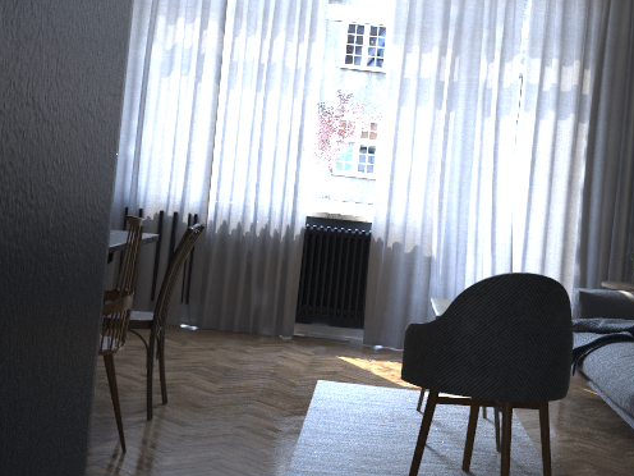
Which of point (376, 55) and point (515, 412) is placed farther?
point (376, 55)

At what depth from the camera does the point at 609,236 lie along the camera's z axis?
23.9 ft

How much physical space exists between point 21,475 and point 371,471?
270 centimetres

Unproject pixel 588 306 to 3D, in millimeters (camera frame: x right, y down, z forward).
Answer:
(1483, 371, 6193)

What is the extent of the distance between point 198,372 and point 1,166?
456 cm

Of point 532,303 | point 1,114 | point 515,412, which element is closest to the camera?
point 1,114

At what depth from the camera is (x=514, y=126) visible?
7332mm

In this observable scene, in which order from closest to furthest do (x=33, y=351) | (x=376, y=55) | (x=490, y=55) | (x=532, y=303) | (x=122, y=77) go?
(x=33, y=351) → (x=122, y=77) → (x=532, y=303) → (x=490, y=55) → (x=376, y=55)

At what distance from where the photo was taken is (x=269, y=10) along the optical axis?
7361mm

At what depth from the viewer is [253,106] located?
7.43 meters

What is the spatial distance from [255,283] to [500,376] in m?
3.63

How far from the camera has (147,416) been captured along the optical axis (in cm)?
477

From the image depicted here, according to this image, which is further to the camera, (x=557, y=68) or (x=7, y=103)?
(x=557, y=68)

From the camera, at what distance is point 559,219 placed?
7.35 m

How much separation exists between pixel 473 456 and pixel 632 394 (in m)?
0.68

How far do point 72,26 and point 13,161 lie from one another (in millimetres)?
289

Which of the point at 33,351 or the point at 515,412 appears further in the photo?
the point at 515,412

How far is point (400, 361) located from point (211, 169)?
5.79ft

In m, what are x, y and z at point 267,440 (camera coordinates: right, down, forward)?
(-0.20, 0.81, 4.61)

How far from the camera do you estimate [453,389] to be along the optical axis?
402 cm

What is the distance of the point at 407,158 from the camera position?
7.39 meters

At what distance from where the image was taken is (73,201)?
180 centimetres

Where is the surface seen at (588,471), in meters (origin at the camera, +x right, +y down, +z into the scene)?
(1.09, 0.93, 4.60)
